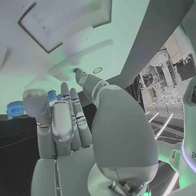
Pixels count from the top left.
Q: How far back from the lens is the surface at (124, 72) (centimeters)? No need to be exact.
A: 26 cm
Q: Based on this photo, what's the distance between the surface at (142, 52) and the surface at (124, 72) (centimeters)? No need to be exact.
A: 10 cm
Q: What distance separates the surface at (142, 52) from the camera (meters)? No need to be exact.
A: 0.17 m
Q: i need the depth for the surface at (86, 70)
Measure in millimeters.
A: 146 mm
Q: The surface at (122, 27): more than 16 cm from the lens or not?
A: No
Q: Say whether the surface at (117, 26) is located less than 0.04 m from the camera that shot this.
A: No
